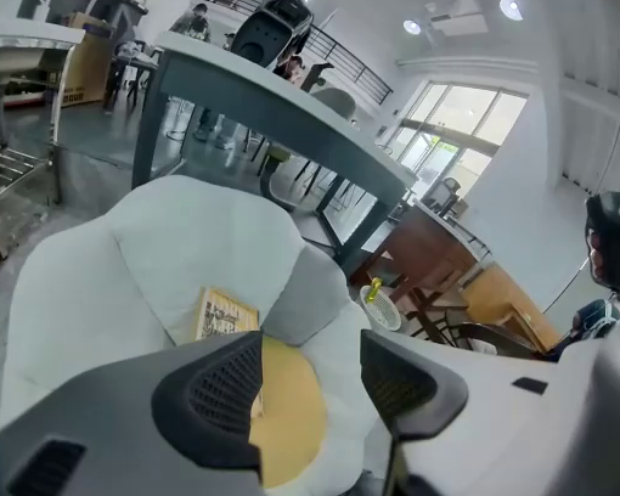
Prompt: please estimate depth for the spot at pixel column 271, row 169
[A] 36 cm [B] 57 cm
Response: [B] 57 cm

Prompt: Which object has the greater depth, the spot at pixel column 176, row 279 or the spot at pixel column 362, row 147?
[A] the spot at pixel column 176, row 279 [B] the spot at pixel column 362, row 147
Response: [B] the spot at pixel column 362, row 147

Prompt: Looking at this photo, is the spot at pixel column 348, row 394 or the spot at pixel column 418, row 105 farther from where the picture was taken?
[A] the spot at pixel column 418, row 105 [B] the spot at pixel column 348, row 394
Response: [A] the spot at pixel column 418, row 105

